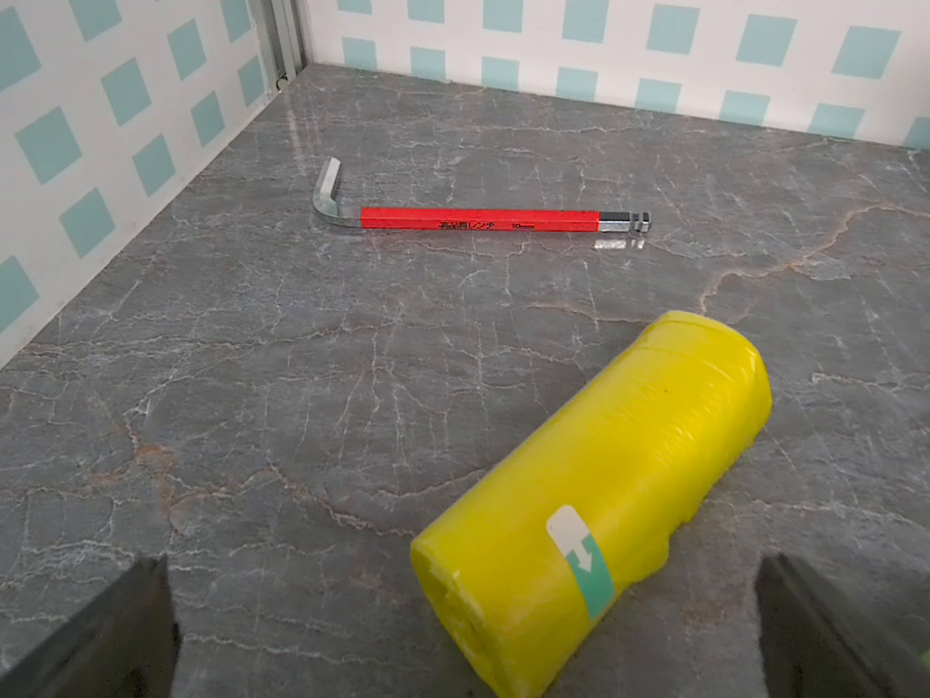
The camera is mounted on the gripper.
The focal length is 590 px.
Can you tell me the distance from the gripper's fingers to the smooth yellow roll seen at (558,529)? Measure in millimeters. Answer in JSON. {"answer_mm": 74}
